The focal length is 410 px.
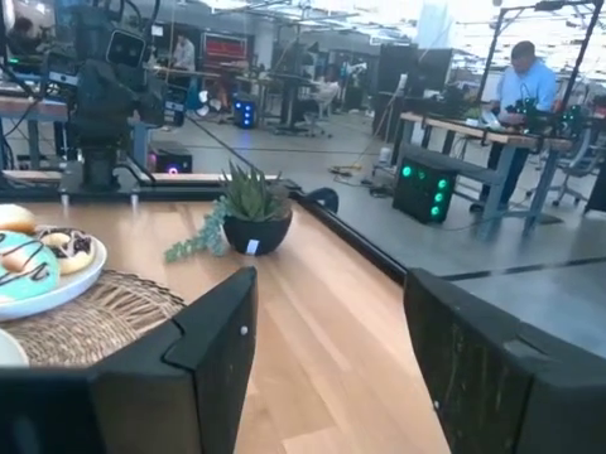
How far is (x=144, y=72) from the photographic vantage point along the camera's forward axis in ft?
1.81

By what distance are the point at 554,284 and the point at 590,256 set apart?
3.094 feet

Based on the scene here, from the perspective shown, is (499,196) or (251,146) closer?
(499,196)

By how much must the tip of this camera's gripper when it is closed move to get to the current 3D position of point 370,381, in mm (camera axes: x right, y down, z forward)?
(53, 119, 256)

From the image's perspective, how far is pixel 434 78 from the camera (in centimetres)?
364.5

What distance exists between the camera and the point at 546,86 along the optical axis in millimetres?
3255

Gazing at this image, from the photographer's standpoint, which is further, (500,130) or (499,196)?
(499,196)

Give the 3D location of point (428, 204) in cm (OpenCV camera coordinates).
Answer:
(108.2, -19.1, 357.5)

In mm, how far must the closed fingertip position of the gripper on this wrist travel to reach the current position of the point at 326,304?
371

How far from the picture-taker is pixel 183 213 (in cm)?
67.1

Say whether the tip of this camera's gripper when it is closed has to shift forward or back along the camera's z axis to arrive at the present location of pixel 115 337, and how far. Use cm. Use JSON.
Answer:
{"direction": "forward", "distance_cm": 25.2}

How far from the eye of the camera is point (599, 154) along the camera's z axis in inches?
171.23

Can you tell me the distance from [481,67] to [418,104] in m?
0.63

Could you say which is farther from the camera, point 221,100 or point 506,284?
point 221,100

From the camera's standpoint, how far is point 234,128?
4.98 meters

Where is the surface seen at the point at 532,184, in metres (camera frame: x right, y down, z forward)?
(2.354, -0.435, 4.272)

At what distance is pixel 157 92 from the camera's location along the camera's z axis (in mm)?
545

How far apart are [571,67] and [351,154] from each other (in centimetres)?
224.0

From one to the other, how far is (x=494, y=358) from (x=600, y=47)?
16.949ft

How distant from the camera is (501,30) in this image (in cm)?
355.2

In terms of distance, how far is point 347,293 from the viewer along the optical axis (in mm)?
505

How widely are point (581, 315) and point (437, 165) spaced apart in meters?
1.53

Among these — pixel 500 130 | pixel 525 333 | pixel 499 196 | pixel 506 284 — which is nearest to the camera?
pixel 525 333

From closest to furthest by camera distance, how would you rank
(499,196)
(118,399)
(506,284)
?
(118,399)
(506,284)
(499,196)

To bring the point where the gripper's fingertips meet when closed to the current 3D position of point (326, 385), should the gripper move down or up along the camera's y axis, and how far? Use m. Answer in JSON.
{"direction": "down", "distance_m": 0.118}

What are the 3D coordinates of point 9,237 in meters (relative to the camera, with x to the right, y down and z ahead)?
(-0.282, 0.010, 0.381)

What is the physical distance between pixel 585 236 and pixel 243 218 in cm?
450.4
